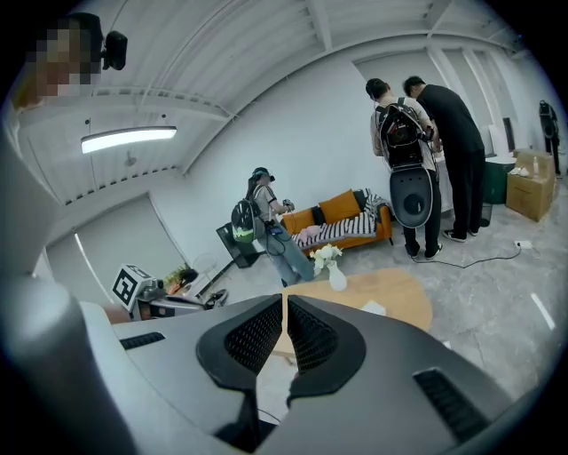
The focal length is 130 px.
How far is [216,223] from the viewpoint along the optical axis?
3010mm

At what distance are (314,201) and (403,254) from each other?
142.4 centimetres

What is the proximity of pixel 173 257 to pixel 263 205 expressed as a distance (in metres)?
2.559

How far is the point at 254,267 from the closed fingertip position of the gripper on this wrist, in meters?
2.714

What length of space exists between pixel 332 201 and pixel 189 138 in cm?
279.4

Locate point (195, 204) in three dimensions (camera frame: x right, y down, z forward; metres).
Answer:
(-2.135, -0.618, 2.870)

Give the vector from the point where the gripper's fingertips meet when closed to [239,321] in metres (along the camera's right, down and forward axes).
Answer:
(-0.019, -0.001, -0.041)

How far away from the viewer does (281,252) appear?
57.61 inches

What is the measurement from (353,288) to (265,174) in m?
1.349

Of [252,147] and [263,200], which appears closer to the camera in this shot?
[263,200]

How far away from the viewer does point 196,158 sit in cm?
247.5

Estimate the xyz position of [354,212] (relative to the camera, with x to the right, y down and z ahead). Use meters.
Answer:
(0.973, -0.245, 1.735)

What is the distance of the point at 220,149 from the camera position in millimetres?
2219

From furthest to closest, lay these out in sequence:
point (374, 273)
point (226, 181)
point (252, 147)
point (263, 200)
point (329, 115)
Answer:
point (226, 181) > point (252, 147) > point (329, 115) > point (263, 200) > point (374, 273)

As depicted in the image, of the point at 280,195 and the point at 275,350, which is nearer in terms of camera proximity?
the point at 275,350

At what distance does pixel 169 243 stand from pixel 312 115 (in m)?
3.554

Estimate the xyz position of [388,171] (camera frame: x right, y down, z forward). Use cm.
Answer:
(146.7, -82.8, 153.7)

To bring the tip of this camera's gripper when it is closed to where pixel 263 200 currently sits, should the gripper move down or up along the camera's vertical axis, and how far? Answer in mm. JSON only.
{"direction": "up", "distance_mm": 356}

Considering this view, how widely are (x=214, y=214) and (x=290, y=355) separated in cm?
308.6

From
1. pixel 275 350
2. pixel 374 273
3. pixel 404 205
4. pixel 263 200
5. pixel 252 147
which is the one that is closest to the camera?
pixel 275 350

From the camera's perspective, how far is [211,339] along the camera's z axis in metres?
0.048

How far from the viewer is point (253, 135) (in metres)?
1.940

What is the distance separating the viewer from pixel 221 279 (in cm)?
281.8

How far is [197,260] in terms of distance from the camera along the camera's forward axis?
2596 mm

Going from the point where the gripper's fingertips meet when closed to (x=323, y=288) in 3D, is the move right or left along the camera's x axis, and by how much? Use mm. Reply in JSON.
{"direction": "right", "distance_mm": 266}

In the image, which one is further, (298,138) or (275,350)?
(298,138)

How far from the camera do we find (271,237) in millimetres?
1399
